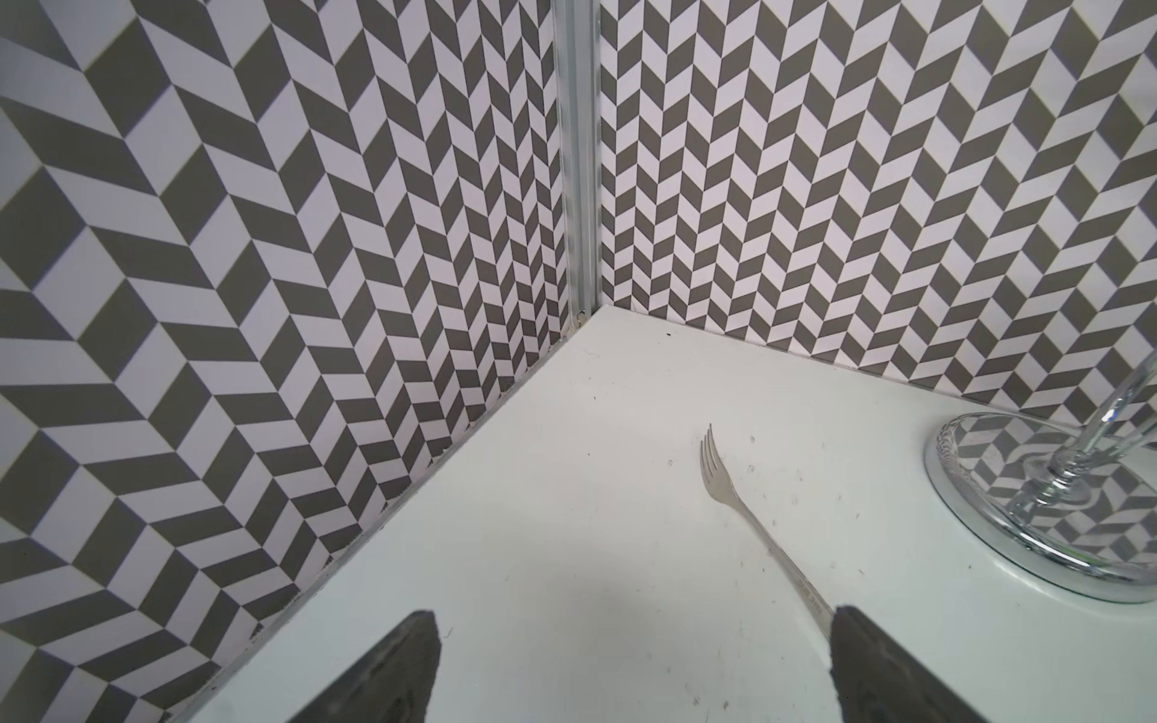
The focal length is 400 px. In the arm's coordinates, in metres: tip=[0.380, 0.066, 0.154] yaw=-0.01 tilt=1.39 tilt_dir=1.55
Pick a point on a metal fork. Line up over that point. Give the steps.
Metal fork: at (713, 469)
Spot straight below the gripper: below the picture
Error right in the picture ≈ 0.086 m
Error up in the picture ≈ 0.162 m
Picture right, in the arm's axes = (cos(yaw), sin(yaw)) = (cos(-0.01), sin(-0.01)) = (1.000, -0.010)
Picture up, in the arm's axes = (-sin(yaw), cos(yaw)) = (0.010, 1.000)
Move = error right × picture right + error up × picture up = 0.086 × (1.000, -0.010) + 0.162 × (0.010, 1.000) = (0.088, 0.161) m
Goal = tip + move = (0.380, 0.066) + (0.088, 0.161) = (0.468, 0.227) m
Length of the move = √(0.088² + 0.161²) = 0.183 m
Lined up already (within 0.02 m)? 0.183 ≥ 0.02, so no
